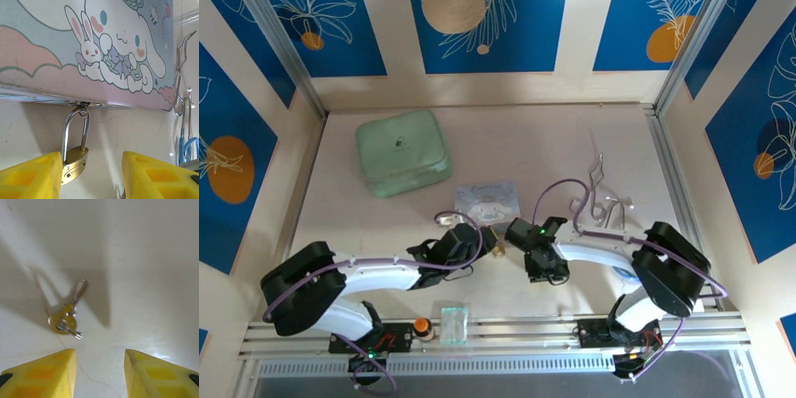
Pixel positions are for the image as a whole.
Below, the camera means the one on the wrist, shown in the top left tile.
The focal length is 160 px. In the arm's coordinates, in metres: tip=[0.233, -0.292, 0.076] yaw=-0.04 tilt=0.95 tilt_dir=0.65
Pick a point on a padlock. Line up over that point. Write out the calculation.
Padlock: at (74, 159)
Where the gripper would land: (38, 146)
Gap right in the image ≈ 0.020 m
Gap up in the image ≈ -0.011 m
Image right, in the arm's axes = (cos(yaw), sin(yaw)) = (cos(-0.04), sin(-0.04)) = (0.999, -0.040)
Image up, in the arm's axes = (-sin(yaw), cos(yaw)) = (0.040, 0.999)
Move = gap right · image right + gap up · image up = 0.020 · (0.999, -0.040) + (-0.011) · (0.040, 0.999) = (0.020, -0.012) m
Target = tip + move = (0.233, -0.292) + (0.020, -0.012) = (0.253, -0.304) m
Length of the move = √(0.020² + (-0.012)²) = 0.023 m
Already lined up (within 0.02 m)? 0.023 ≥ 0.02, so no
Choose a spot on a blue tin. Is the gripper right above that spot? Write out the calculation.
Blue tin: at (39, 54)
Where the gripper would land: (38, 146)
Gap right in the image ≈ -0.041 m
Gap up in the image ≈ 0.048 m
Image right, in the arm's axes = (cos(yaw), sin(yaw)) = (cos(-0.04), sin(-0.04)) = (0.999, -0.040)
Image up, in the arm's axes = (-sin(yaw), cos(yaw)) = (0.040, 0.999)
Move = gap right · image right + gap up · image up = -0.041 · (0.999, -0.040) + 0.048 · (0.040, 0.999) = (-0.039, 0.050) m
Target = tip + move = (0.233, -0.292) + (-0.039, 0.050) = (0.194, -0.242) m
Length of the move = √((-0.039)² + 0.050²) = 0.063 m
Lined up (within 0.02 m)? 0.063 ≥ 0.02, so no
